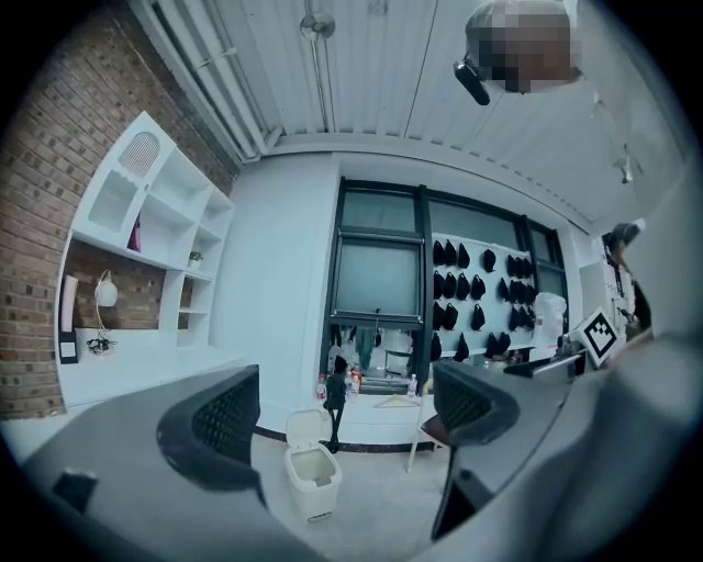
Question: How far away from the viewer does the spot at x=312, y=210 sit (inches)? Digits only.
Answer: 52.4

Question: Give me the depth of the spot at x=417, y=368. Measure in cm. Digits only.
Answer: 136.1

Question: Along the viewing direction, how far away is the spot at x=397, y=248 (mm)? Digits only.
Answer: 1610

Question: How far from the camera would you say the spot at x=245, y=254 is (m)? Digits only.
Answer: 1.271

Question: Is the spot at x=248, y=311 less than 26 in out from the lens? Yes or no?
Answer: No

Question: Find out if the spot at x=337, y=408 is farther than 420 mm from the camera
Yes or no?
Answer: Yes

